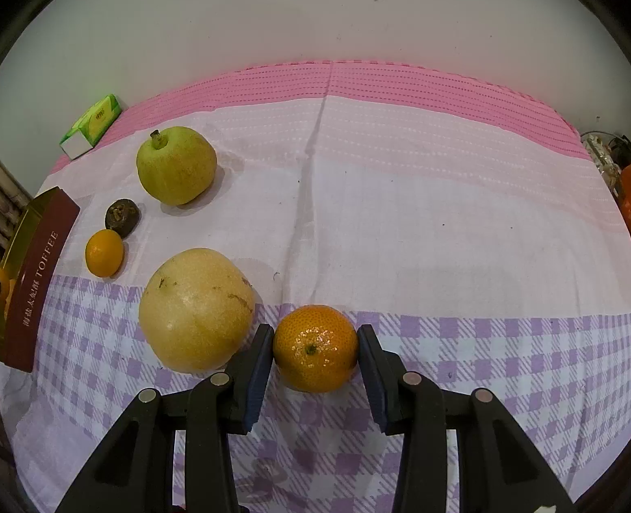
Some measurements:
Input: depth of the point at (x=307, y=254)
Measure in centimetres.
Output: About 14.9 centimetres from the camera.
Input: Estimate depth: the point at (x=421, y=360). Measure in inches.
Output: Its depth is about 4.8 inches.
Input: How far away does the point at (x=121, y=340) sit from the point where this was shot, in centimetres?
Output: 13.4 centimetres.
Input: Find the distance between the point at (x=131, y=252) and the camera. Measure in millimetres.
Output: It's about 171 millimetres away.
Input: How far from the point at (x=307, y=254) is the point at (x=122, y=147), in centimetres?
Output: That's roughly 35.4 centimetres.
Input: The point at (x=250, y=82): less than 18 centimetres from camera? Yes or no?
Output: no
